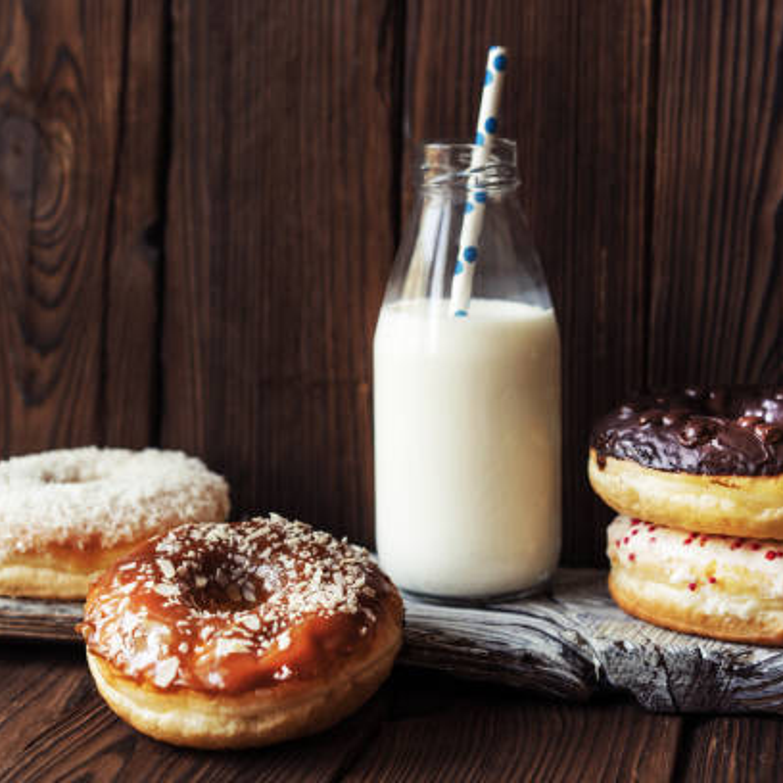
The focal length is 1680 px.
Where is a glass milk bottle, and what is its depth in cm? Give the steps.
Position in the image: (467, 394)
Opposite edges: (467, 144), (471, 597)
Span in pixels = sqrt((471 - 467)^2 + (597 - 144)^2) = 453 px
Actual span ≈ 14.4 cm
Depth = focal length * actual span / span in pixels = 1680 * 14.4 / 453 = 53.4 cm
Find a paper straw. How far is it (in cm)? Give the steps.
Position in the image: (474, 183)
Opposite edges: (459, 317), (498, 47)
Span in pixels = sqrt((498 - 459)^2 + (317 - 47)^2) = 273 px
Actual span ≈ 8.5 cm
Depth = focal length * actual span / span in pixels = 1680 * 8.5 / 273 = 52.3 cm
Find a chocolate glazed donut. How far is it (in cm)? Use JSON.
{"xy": [739, 463], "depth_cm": 48.8}
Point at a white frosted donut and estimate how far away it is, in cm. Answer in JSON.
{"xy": [772, 580], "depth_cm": 48.8}
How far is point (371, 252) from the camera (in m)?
0.595
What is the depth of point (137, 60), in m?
0.606
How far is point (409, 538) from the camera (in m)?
0.541
